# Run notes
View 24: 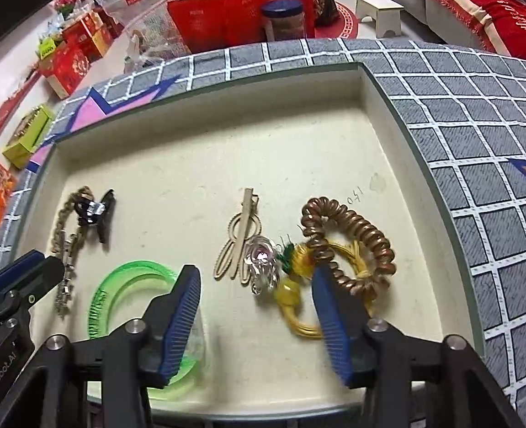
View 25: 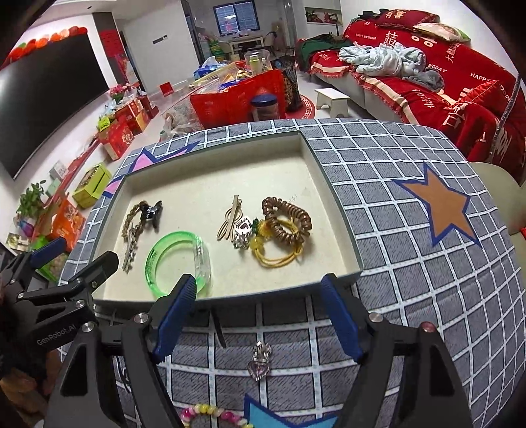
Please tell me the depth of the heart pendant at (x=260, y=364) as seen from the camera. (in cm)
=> 13.4 centimetres
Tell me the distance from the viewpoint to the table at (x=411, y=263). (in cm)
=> 15.8 centimetres
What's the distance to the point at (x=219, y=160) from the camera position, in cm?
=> 27.9 centimetres
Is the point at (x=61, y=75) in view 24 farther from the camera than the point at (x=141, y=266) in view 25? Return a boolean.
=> true
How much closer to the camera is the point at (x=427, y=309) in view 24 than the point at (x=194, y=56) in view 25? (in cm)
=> 292.6 centimetres
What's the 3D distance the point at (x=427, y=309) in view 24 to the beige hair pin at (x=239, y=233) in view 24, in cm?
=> 11.4 centimetres
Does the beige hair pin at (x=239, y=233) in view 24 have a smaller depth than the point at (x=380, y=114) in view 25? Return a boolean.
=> true
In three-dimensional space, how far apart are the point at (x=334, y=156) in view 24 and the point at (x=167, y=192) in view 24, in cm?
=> 11.9 centimetres
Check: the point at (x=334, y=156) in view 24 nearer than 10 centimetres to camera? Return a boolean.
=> false
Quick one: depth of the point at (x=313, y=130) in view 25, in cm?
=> 31.8 centimetres
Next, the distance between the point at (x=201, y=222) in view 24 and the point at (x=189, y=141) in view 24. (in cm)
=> 7.6 centimetres
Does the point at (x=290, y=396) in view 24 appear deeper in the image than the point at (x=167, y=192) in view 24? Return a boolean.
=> false
